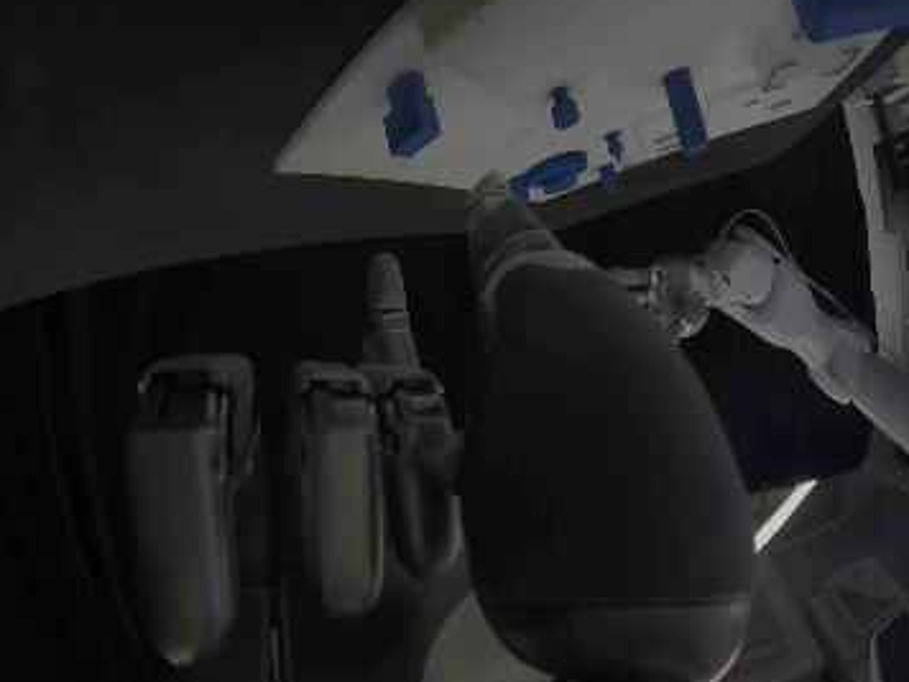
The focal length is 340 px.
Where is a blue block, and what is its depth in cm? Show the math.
Location: (412, 121)
Endpoints: (403, 76), (415, 151)
Apparent size = √((415 − 403)² + (151 − 76)²) = 76 px
Actual size ≈ 2.8 cm
Distance = focal length × actual size / apparent size = 340 × 2.8 / 76 = 12.5 cm
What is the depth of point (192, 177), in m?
0.148
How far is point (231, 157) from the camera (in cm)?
15.0
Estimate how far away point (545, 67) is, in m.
0.128
